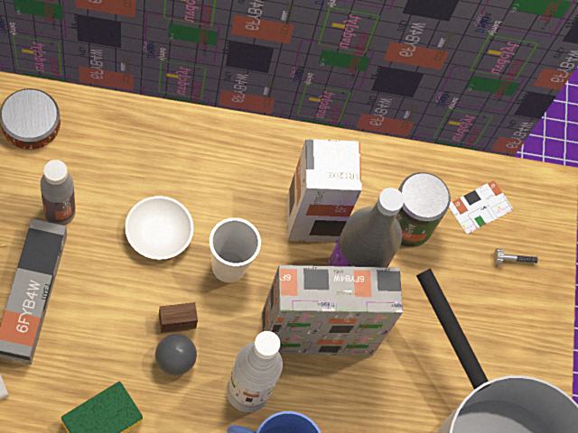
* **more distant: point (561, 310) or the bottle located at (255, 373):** point (561, 310)
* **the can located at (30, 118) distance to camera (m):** 1.77
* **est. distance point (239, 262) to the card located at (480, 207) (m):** 0.37
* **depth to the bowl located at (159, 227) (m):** 1.77
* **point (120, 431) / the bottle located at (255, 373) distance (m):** 0.21
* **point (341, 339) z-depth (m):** 1.66
